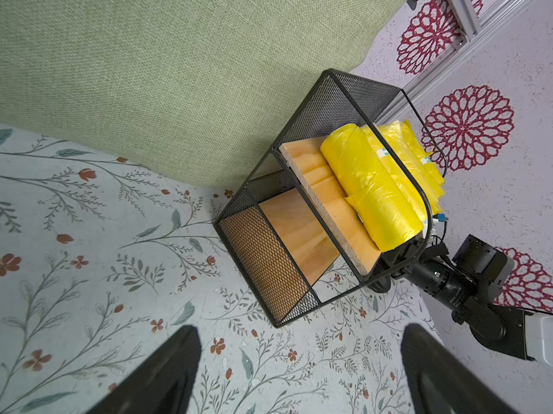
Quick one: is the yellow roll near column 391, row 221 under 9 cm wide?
Yes.
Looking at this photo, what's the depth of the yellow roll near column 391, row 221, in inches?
9.8 in.
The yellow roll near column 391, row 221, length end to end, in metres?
0.131 m.
